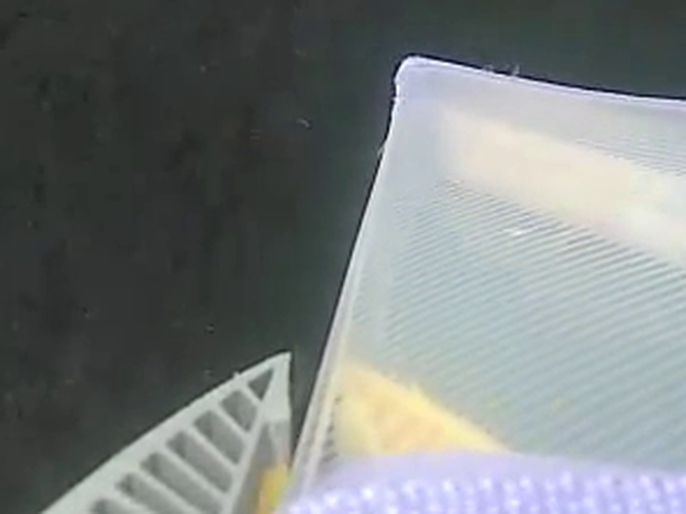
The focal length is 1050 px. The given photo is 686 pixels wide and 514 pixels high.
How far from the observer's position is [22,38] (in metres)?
0.250

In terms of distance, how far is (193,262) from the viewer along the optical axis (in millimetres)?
256

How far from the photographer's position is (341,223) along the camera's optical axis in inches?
10.01

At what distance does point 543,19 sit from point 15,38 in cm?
12.4

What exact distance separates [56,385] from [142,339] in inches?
0.91

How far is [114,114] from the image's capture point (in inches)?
9.93

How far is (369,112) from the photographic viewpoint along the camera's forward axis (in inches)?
9.89

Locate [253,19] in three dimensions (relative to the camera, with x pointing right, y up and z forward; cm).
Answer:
(-2.1, 5.6, 24.9)

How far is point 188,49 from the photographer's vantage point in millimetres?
250

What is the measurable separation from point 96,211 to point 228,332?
42mm

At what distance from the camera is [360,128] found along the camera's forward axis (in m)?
0.252

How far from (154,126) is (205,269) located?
3.6 centimetres

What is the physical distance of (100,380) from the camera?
0.259 meters

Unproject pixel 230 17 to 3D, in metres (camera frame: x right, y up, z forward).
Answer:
(-0.026, 0.056, 0.249)

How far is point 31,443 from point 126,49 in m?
0.097

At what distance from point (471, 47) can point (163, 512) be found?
0.562 ft

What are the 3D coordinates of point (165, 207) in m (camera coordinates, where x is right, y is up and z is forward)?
(-0.042, 0.012, 0.254)

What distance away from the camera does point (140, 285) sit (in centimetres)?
25.7
